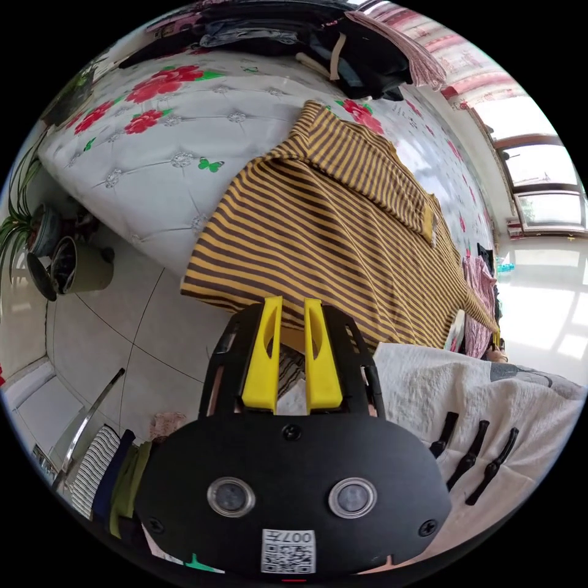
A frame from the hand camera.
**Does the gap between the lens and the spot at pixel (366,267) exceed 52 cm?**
nope

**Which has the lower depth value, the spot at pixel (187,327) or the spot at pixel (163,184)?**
the spot at pixel (163,184)

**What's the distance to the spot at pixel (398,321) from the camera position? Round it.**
31 cm

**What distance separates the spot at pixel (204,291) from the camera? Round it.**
19 cm

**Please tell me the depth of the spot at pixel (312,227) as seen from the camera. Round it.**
25 cm

